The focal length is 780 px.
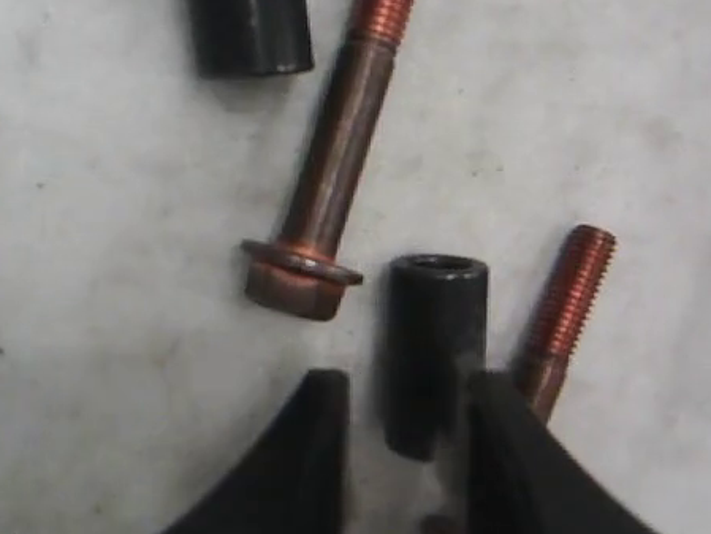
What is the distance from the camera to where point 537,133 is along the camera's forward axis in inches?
5.89

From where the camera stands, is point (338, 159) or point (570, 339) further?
point (570, 339)

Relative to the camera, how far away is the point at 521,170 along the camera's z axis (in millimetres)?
150

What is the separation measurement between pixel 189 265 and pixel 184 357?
0.015 m

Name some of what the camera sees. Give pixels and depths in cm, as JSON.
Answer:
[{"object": "flanged bolt", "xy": [328, 159], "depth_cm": 12.7}]

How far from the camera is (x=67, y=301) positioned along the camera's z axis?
4.93 inches

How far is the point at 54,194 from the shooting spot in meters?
0.122

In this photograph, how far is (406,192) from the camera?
0.142m

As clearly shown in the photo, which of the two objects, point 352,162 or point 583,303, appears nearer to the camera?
point 352,162

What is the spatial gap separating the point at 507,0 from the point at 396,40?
2.9 cm

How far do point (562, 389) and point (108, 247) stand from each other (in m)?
0.094

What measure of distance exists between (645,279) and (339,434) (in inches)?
3.57

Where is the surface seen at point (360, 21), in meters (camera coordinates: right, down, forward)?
(0.001, -0.041, 0.126)

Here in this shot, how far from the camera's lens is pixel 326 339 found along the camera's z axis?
141 mm

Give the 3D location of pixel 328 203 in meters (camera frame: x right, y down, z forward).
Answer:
(-0.004, -0.010, 0.126)

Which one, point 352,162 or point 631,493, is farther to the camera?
point 631,493

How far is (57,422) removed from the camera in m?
0.128

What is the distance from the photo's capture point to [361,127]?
0.127 metres
